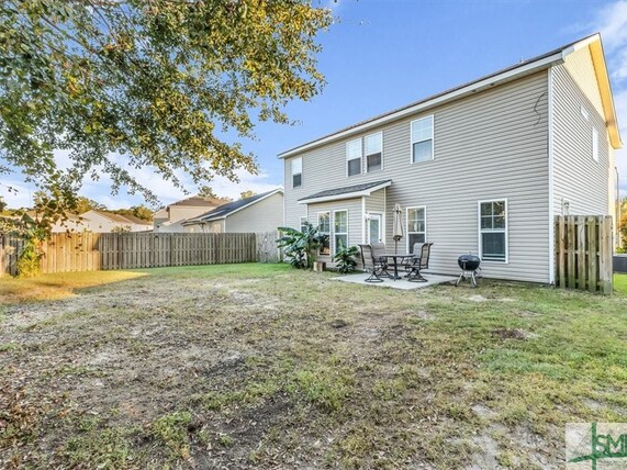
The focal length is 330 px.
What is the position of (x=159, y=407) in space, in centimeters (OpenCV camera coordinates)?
(-119, 134, 260)

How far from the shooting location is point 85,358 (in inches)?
145

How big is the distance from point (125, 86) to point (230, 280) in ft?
20.8

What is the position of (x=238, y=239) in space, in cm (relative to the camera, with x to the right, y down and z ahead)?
(-408, 27, 1829)

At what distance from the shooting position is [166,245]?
639 inches

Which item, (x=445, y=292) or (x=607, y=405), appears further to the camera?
(x=445, y=292)

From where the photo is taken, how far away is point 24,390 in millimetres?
2917

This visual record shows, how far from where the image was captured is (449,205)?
32.6 ft

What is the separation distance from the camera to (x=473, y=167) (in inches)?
368

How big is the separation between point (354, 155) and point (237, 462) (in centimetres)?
1235

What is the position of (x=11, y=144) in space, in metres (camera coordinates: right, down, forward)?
(-3.91, -1.18, 4.43)

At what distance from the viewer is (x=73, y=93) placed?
3.48m

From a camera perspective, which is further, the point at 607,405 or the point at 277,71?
the point at 277,71

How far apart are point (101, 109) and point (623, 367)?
21.6 feet

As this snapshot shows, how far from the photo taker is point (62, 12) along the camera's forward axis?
3087 millimetres

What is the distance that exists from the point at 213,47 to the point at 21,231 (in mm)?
4688

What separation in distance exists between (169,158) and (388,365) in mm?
4882

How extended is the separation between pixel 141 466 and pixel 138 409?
2.42ft

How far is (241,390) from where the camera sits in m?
2.87

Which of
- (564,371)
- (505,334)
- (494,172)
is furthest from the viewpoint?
(494,172)

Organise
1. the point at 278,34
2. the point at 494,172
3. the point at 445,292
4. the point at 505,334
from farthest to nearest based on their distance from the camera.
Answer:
the point at 494,172, the point at 445,292, the point at 278,34, the point at 505,334

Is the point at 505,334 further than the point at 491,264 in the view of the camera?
No

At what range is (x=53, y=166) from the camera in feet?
12.1
